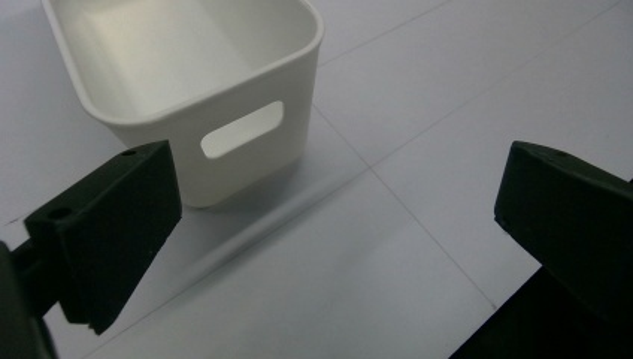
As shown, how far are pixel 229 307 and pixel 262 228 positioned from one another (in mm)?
47

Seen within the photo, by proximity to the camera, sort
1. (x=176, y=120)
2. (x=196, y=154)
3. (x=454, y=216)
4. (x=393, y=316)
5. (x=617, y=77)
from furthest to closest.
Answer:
(x=617, y=77) → (x=454, y=216) → (x=393, y=316) → (x=196, y=154) → (x=176, y=120)

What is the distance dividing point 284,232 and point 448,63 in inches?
7.50

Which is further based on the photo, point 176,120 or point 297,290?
point 297,290

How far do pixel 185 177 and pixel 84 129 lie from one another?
123 mm

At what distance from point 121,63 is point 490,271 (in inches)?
11.52

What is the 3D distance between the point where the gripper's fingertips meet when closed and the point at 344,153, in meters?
0.113

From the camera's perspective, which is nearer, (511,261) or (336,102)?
(511,261)

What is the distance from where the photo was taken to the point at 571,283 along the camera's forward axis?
7.0 centimetres

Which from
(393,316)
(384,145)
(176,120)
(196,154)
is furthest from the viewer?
(384,145)

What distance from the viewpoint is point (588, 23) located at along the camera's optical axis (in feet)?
0.955

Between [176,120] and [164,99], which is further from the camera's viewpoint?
[164,99]

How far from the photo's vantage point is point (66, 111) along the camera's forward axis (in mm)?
226

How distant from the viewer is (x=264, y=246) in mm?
188

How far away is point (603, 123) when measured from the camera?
239 millimetres

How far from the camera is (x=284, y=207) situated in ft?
0.654

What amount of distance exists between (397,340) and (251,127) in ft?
0.519

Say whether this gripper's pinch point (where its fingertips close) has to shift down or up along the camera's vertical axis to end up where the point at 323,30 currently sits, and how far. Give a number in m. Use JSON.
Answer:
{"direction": "up", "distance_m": 0.057}

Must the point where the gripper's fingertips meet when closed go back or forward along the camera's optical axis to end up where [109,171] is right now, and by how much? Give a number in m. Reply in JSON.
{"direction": "back", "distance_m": 0.038}

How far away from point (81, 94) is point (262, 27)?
0.112m

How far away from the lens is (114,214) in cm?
6.4

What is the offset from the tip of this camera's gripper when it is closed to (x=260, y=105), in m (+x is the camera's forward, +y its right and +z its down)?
(0.030, -0.028, -0.027)

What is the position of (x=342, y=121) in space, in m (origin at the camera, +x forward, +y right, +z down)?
(0.230, 0.018, -0.041)

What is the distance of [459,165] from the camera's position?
0.218 meters

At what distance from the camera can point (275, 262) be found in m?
0.184

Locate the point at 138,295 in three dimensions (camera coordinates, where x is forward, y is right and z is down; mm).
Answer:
(173, -96, 62)

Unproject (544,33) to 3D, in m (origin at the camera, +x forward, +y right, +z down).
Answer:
(0.283, 0.200, -0.128)
